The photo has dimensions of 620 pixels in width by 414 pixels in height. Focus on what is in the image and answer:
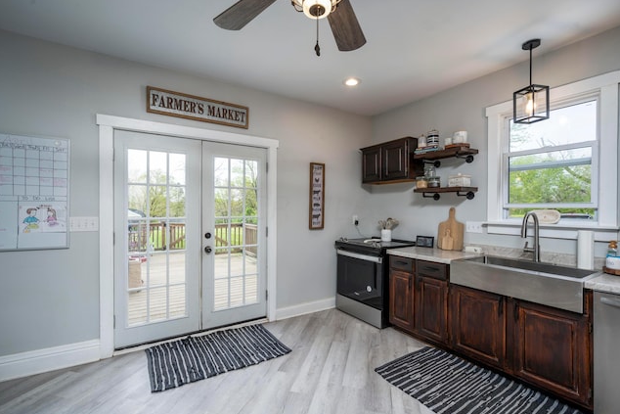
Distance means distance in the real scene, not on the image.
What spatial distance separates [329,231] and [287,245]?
2.18 feet

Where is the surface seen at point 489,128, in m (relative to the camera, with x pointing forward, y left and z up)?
(2.98, -1.83, 0.80)

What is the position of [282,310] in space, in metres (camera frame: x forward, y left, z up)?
(3.57, 0.34, -1.27)

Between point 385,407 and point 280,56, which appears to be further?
point 280,56

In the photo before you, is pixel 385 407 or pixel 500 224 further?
pixel 500 224

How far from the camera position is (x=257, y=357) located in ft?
8.58

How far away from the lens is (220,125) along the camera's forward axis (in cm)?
317

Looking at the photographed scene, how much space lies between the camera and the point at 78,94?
2520 mm

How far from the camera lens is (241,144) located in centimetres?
330

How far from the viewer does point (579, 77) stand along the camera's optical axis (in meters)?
2.42

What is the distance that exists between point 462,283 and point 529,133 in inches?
62.7

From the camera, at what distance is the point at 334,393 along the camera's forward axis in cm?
214

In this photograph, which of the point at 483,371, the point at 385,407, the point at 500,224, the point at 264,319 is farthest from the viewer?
the point at 264,319

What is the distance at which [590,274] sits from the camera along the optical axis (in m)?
2.17

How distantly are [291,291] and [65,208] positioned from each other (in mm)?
2439

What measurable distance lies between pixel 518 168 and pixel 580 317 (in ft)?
4.88

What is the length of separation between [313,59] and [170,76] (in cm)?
145

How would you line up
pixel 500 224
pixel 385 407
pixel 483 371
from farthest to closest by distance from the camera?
pixel 500 224 > pixel 483 371 > pixel 385 407

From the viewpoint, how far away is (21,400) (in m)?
2.01

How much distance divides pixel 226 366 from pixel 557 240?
3.04 m

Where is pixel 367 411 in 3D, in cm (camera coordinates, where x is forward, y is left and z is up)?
(195, -38, -137)

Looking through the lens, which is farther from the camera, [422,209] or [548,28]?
[422,209]

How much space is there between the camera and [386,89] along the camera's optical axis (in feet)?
11.1
